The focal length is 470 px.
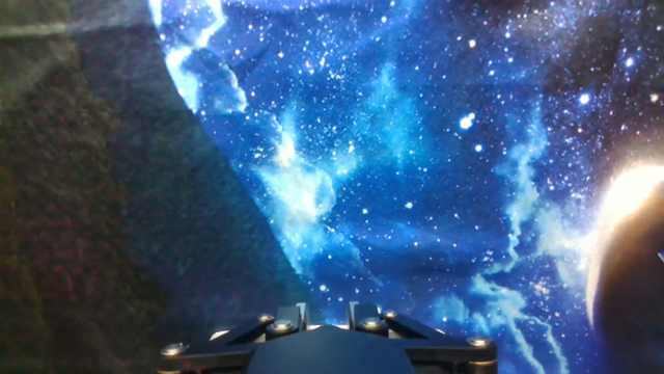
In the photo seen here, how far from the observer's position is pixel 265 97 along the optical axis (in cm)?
28.9

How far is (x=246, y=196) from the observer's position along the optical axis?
30.6 centimetres

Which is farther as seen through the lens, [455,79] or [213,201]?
[213,201]

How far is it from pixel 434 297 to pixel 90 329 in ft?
0.801

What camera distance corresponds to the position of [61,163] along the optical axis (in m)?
0.301

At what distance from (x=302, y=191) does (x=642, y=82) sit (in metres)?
0.217

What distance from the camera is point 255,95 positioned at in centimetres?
28.8

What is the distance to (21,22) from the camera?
0.909 ft

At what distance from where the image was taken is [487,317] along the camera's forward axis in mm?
328

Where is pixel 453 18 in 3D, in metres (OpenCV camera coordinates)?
(0.069, -0.095, 0.274)

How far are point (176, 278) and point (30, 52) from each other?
0.548 ft

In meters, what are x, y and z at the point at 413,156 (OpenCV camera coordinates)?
(0.050, -0.017, 0.297)

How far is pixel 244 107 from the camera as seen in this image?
0.290 m

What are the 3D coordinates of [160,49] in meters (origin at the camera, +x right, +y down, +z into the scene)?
(-0.104, -0.079, 0.281)

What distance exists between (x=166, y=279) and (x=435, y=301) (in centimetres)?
18.6

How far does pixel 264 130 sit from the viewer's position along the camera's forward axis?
0.964ft

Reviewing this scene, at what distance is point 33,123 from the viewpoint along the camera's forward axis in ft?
0.964

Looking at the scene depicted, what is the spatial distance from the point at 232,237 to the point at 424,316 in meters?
0.144

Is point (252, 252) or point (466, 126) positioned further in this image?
point (252, 252)

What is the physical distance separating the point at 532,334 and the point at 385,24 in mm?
231

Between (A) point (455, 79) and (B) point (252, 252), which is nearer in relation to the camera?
(A) point (455, 79)
